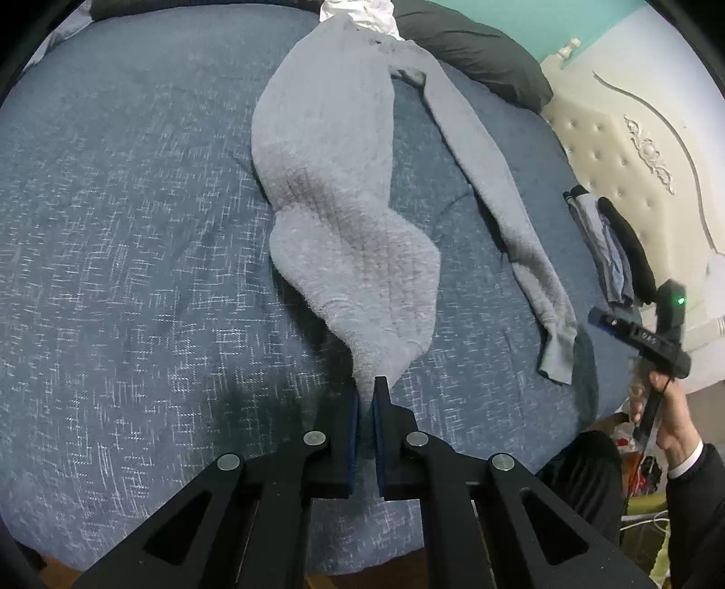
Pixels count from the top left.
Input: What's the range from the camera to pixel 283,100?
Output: ~9.8 inches.
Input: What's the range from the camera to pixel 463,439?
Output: ~8.0 inches.
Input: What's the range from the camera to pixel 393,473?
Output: ~2.4 inches.
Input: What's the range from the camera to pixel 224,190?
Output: ~7.5 inches.
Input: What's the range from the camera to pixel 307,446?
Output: ~2.6 inches.
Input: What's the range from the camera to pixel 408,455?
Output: ~2.6 inches.
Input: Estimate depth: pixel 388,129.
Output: ~12.0 inches.
